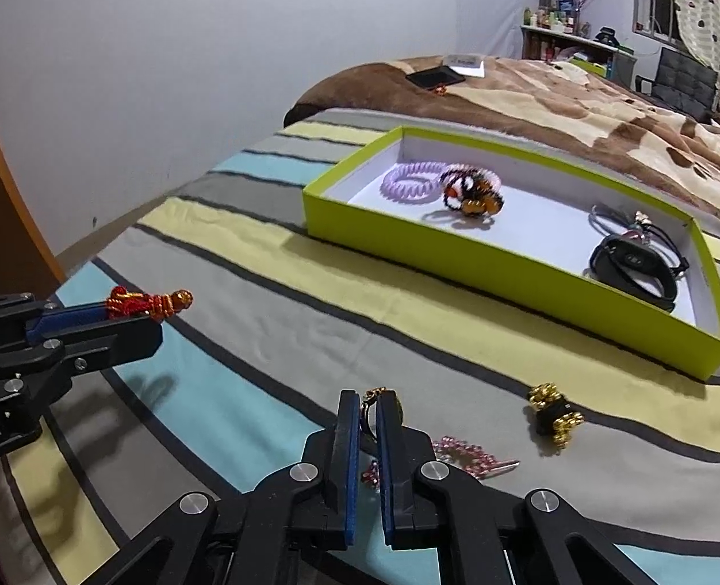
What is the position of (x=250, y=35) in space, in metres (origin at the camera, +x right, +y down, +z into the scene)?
(-0.448, -1.060, 1.122)

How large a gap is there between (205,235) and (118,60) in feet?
4.30

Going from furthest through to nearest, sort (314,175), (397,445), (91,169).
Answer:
(91,169), (314,175), (397,445)

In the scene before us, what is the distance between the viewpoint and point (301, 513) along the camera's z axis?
0.220 ft

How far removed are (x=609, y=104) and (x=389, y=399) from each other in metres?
1.13

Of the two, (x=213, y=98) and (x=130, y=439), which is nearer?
(x=130, y=439)

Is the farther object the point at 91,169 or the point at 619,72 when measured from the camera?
the point at 619,72

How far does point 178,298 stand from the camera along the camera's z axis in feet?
0.44

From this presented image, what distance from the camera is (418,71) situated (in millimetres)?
794

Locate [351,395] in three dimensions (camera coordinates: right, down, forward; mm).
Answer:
(-3, 34, 113)

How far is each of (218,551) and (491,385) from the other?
129 mm

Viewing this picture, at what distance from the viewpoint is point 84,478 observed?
116 millimetres

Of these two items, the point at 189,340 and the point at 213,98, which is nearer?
the point at 189,340

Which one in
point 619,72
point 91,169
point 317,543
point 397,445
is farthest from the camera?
point 619,72

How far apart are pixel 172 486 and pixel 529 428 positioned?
0.512ft

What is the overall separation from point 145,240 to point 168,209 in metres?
0.05

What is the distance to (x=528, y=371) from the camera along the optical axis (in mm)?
151

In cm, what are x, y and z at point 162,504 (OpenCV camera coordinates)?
(-8.5, 8.8, 11.3)

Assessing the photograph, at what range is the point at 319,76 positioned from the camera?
1405mm

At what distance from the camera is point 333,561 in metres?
0.10

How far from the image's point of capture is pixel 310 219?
22.7cm

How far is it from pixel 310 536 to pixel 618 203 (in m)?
0.31

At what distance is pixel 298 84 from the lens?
138.2 cm
